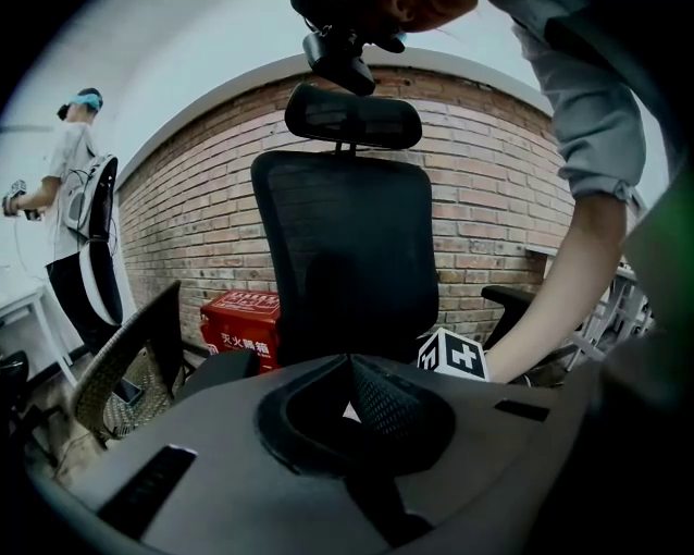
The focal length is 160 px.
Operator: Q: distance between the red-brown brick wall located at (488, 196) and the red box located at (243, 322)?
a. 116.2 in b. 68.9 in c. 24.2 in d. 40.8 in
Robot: d.
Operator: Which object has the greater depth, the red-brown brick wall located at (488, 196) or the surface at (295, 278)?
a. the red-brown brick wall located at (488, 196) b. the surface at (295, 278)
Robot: a.
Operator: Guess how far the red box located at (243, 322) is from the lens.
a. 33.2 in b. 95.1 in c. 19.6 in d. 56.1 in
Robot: c.
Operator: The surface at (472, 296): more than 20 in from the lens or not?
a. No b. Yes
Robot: b.
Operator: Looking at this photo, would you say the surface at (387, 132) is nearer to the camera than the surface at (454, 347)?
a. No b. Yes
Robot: a.
